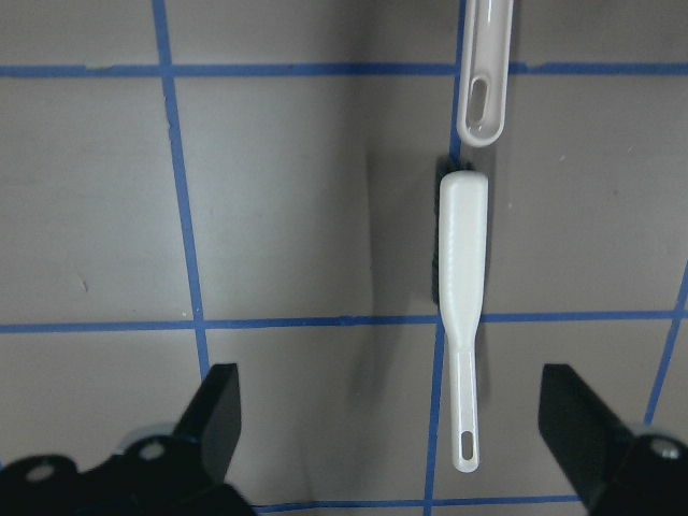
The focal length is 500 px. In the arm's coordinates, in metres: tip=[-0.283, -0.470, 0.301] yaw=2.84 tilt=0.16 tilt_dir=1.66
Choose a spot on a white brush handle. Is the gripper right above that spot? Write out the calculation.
White brush handle: at (462, 188)
Spot straight below the gripper: (351, 180)
Error right in the image ≈ 0.085 m
Error up in the image ≈ 0.002 m
Image right, in the arm's axes = (cos(yaw), sin(yaw)) = (cos(2.84), sin(2.84)) = (-0.955, 0.297)
Image up, in the arm's axes = (-sin(yaw), cos(yaw)) = (-0.297, -0.955)
Move = error right × image right + error up × image up = 0.085 × (-0.955, 0.297) + 0.002 × (-0.297, -0.955) = (-0.082, 0.023) m
Goal = tip + move = (-0.283, -0.470) + (-0.082, 0.023) = (-0.365, -0.447) m
Distance to move = √((-0.082)² + 0.023²) = 0.085 m
Lined up (within 0.02 m)? 0.085 ≥ 0.02, so no
